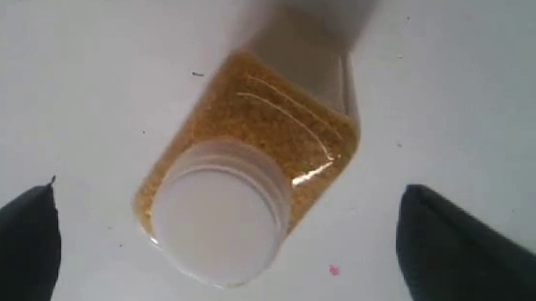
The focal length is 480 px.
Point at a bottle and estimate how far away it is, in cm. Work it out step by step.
Pixel: (268, 136)
Edges: (195, 105), (316, 198)
Apparent span = sqrt((316 - 195)**2 + (198 - 105)**2) = 153 px
Actual span ~ 5.2 cm
Distance from the camera = focal length * actual span / apparent span = 480 * 5.2 / 153 = 16.3 cm
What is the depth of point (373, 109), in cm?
28.0
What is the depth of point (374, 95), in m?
0.278
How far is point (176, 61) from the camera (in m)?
0.302
